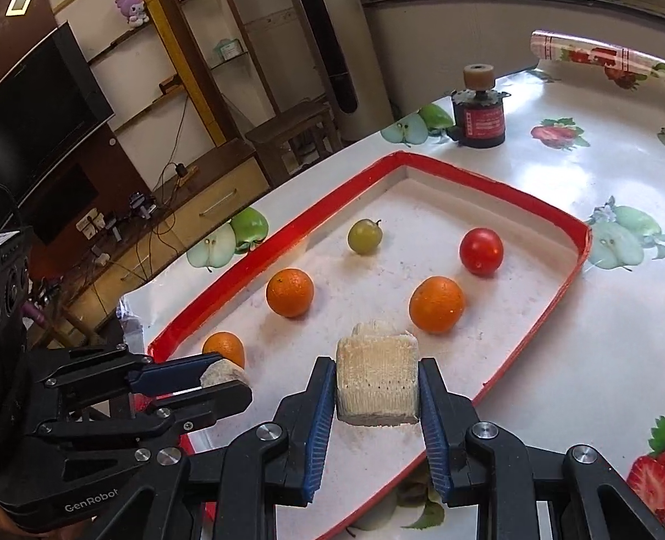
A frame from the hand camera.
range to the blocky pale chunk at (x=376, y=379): 0.11 metres.
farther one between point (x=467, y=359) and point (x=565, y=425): Point (x=467, y=359).
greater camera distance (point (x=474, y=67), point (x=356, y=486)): Point (x=474, y=67).
